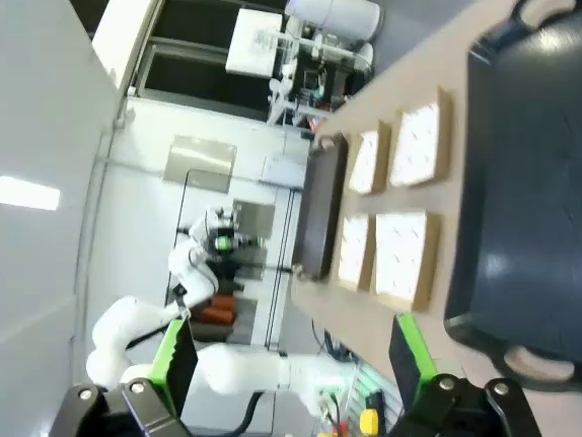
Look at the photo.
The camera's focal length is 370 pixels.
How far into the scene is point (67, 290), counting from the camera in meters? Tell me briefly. I'd estimate 3.57 meters.
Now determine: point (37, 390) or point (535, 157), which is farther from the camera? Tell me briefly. Probably point (37, 390).
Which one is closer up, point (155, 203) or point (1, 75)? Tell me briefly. Point (1, 75).
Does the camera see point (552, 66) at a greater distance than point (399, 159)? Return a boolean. false
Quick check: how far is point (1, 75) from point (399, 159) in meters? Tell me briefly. I get 2.56 meters.
